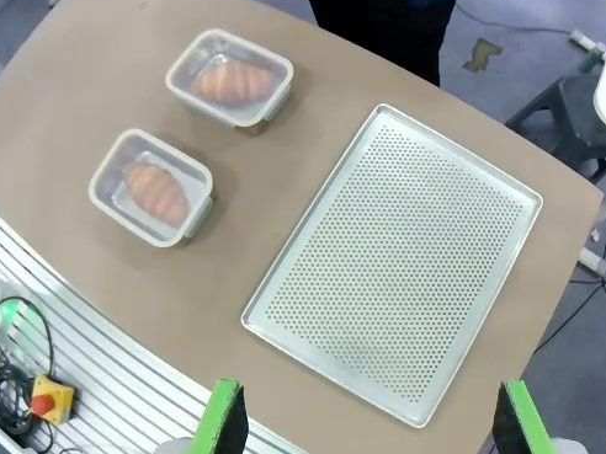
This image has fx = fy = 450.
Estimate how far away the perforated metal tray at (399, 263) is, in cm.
68.8
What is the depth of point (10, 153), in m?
0.649
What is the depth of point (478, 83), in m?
1.699
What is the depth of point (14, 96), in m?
0.667
